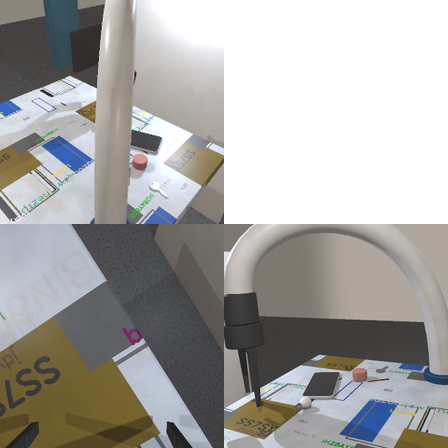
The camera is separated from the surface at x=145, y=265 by 90 centimetres.
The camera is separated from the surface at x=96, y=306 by 15 centimetres.
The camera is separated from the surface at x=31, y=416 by 16 centimetres.
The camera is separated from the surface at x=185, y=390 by 92 centimetres.
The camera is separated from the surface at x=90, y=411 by 15 centimetres.
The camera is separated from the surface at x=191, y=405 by 92 centimetres.
